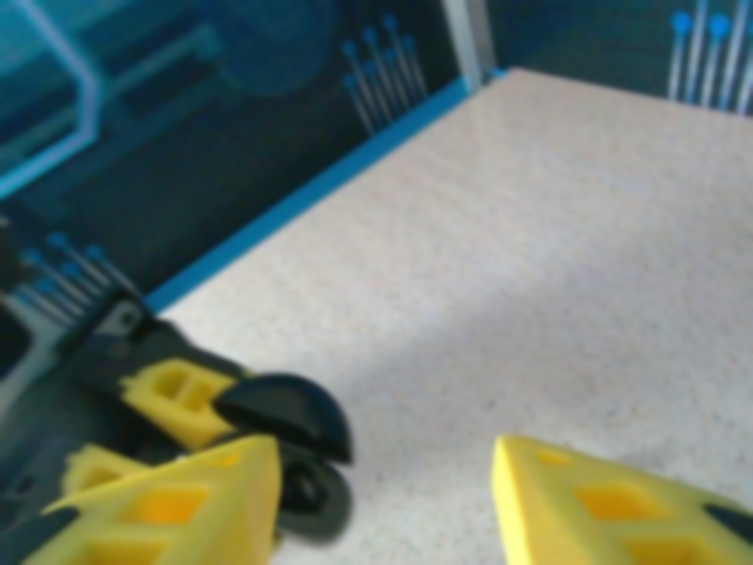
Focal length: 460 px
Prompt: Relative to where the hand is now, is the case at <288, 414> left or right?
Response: left

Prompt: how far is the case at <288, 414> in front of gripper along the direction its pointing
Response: 0.030 meters

